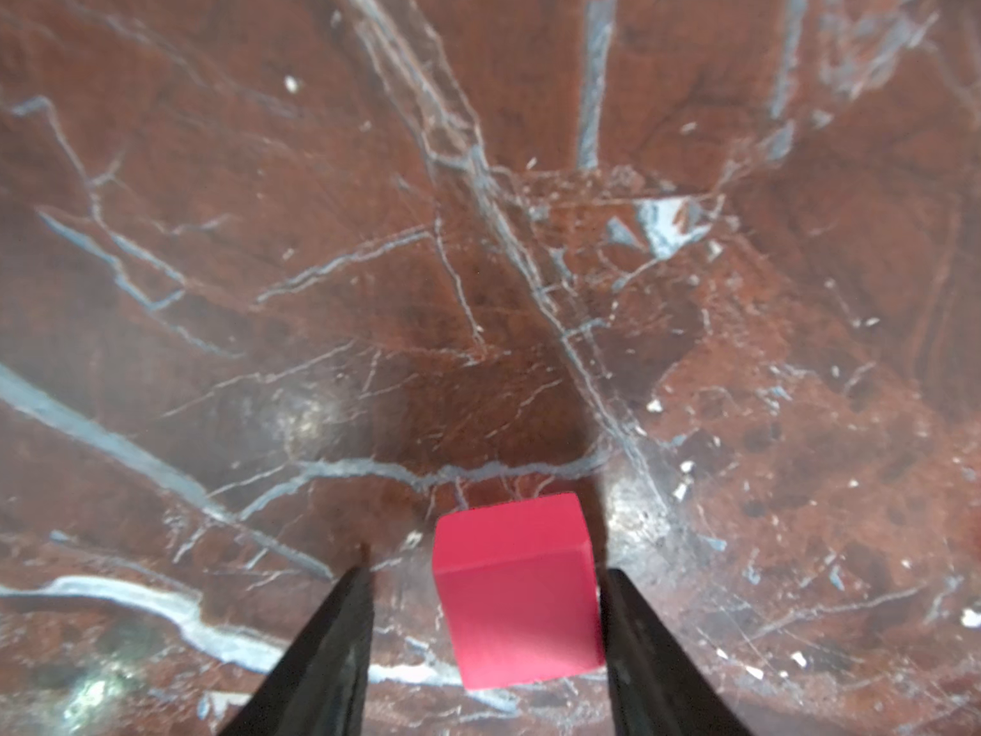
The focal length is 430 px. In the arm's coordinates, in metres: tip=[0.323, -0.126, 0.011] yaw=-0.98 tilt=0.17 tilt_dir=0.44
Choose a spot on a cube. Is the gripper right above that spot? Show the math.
Cube: pixel (512, 553)
Where the gripper would land: (487, 600)
Offset right in the image ≈ 0.005 m
Offset up in the image ≈ 0.018 m
Image right, in the arm's axes = (cos(yaw), sin(yaw)) = (cos(-0.98), sin(-0.98)) = (0.557, -0.830)
Image up, in the arm's axes = (-sin(yaw), cos(yaw)) = (0.830, 0.557)
Move = offset right × image right + offset up × image up = 0.005 × (0.557, -0.830) + 0.018 × (0.830, 0.557) = (0.018, 0.006) m
Target = tip + move = (0.323, -0.126) + (0.018, 0.006) = (0.341, -0.120) m
Distance to move = √(0.018² + 0.006²) = 0.019 m
Lined up (within 0.02 m)? 0.019 < 0.02, so yes
